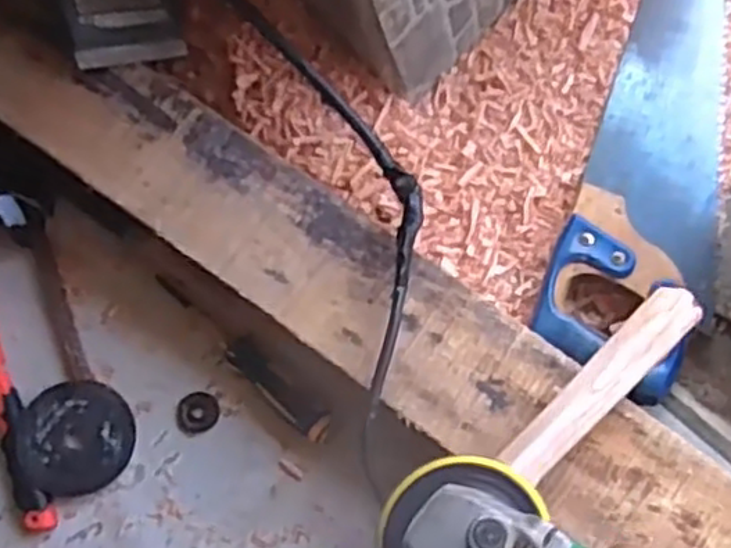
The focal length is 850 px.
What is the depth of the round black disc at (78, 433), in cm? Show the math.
Opposite edges: (78, 380), (78, 498)
Real size ≈ 8.6 cm
Size in the image = 498 - 380 = 118 px
Depth = focal length × real size / size in the image = 850 × 8.6 / 118 = 61.9 cm
